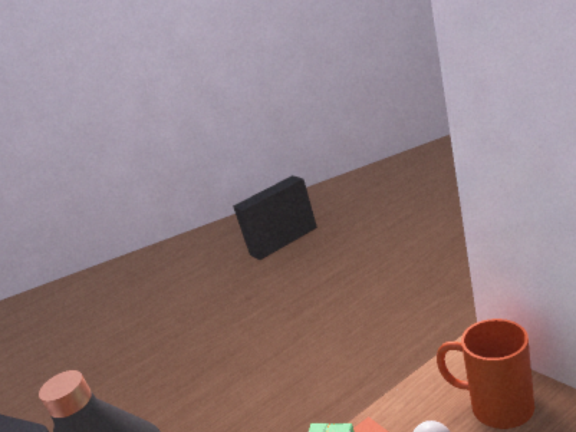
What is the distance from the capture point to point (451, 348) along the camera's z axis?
687 millimetres

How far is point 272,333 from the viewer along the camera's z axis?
2.52 m

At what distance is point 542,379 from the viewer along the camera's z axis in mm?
719

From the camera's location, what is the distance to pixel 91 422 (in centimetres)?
42.5

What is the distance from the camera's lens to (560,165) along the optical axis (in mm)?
579

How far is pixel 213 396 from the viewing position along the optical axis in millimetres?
2264

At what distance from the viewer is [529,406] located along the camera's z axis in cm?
66.5

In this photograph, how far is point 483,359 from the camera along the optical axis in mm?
633
